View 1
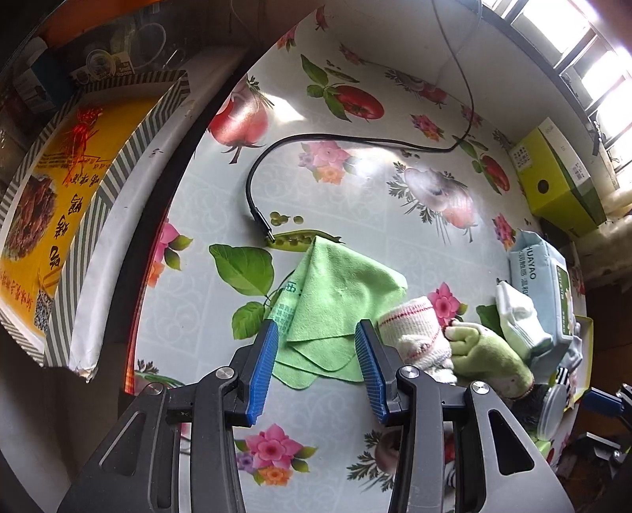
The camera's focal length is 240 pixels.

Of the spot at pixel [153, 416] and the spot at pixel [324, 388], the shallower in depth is the spot at pixel [153, 416].
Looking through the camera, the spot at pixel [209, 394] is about 66 mm away.
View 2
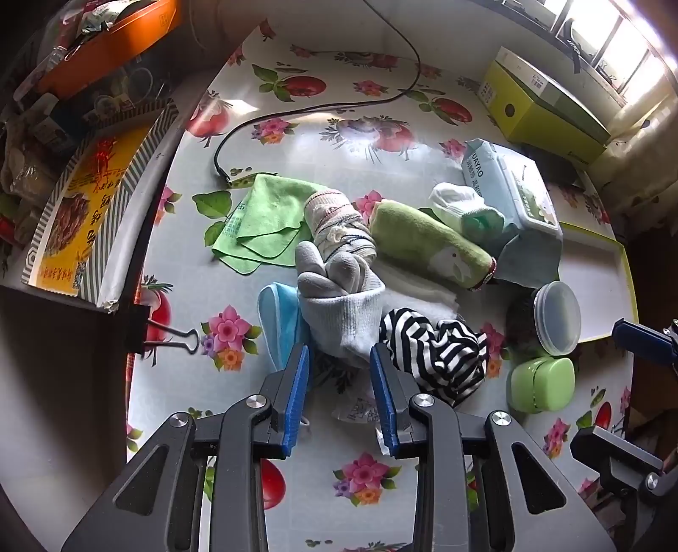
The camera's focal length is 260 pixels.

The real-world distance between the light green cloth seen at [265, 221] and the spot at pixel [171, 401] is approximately 199 mm.
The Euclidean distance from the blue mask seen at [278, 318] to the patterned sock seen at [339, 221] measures 87 mm.
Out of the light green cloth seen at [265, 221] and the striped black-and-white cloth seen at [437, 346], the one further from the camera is the light green cloth.
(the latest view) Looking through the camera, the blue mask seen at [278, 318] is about 179 mm away.
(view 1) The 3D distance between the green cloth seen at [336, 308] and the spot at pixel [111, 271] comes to 191 mm.
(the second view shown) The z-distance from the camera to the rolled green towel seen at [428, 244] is 201 mm.
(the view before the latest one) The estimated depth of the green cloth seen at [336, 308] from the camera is 172 mm.
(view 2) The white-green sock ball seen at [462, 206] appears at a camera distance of 199 mm.
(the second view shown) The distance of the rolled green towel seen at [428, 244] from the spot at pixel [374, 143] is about 168 mm.
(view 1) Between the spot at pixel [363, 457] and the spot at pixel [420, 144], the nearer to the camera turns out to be the spot at pixel [363, 457].
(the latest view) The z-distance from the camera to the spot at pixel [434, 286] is 213 mm.
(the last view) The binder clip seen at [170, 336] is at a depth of 210 mm.
